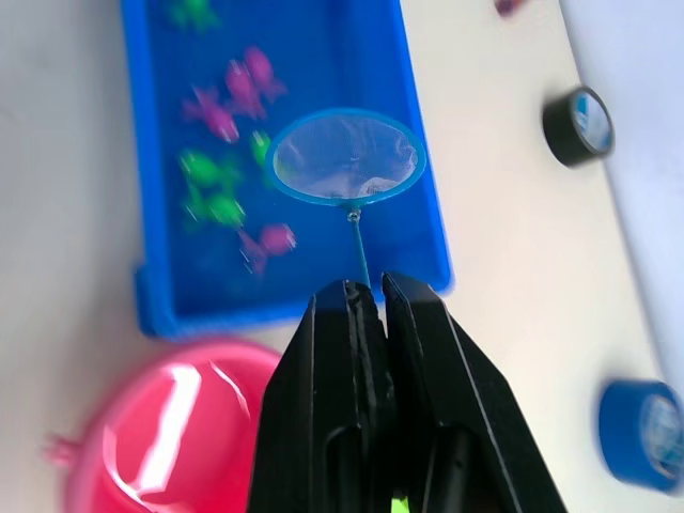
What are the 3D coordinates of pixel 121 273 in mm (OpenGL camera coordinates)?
(-121, -10, -229)

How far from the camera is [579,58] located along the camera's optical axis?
0.572 meters

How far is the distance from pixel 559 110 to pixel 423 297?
499mm

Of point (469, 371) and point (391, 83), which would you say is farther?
point (391, 83)

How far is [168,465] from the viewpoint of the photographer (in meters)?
0.224

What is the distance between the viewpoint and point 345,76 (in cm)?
31.8

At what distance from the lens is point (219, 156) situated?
26.4 cm

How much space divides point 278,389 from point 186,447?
202 millimetres

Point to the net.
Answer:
(344, 157)

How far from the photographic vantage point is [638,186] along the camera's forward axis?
1.807 ft

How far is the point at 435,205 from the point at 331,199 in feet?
0.334

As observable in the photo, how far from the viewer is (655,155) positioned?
0.527 meters

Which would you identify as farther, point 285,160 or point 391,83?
point 391,83

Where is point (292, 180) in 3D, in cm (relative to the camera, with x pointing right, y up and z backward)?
(-2.3, 3.5, -19.3)

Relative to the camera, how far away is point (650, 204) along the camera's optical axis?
0.543 metres

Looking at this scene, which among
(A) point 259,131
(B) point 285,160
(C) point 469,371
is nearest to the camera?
(C) point 469,371

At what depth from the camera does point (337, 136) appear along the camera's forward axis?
0.197 metres

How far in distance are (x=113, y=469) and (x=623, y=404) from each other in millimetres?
470
